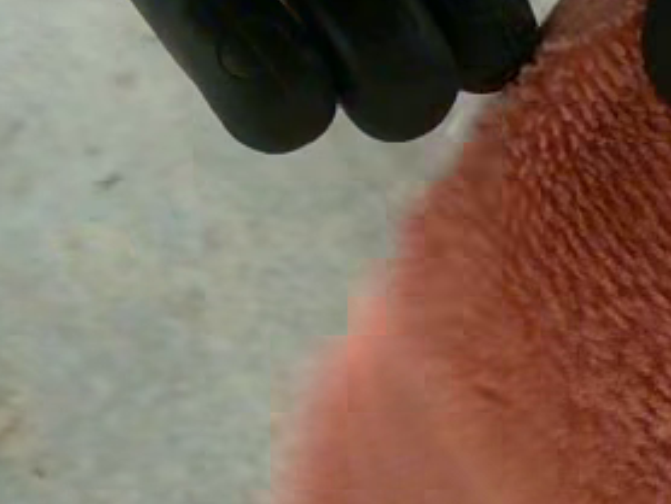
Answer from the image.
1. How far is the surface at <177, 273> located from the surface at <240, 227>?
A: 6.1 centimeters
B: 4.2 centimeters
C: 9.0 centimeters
B
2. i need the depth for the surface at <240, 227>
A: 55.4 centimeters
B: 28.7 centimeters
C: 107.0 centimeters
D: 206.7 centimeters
A
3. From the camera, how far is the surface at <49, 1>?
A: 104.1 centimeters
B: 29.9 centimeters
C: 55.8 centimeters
C
